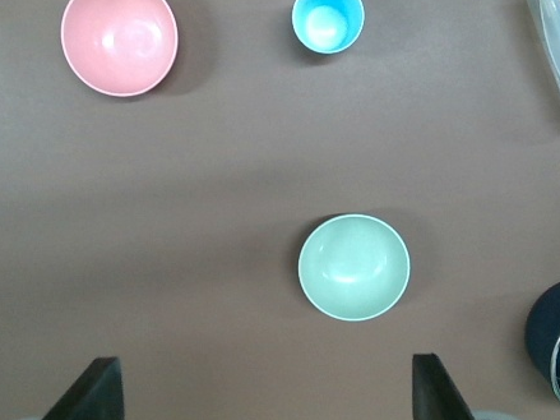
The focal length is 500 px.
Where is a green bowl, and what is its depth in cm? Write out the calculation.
Location: (353, 259)
Endpoints: (315, 229), (392, 305)
Span in pixels = √((392 − 315)² + (305 − 229)²) = 108 px
True span ≈ 13.7 cm
Depth = focal length × true span / span in pixels = 500 × 13.7 / 108 = 63.4 cm
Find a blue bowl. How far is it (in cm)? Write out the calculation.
Location: (328, 10)
Endpoints: (292, 16), (364, 16)
Span in pixels = 364 − 292 = 72 px
True span ≈ 8.2 cm
Depth = focal length × true span / span in pixels = 500 × 8.2 / 72 = 56.9 cm
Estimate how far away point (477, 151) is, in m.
0.619
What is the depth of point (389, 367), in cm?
67.2
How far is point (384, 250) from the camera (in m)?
0.638
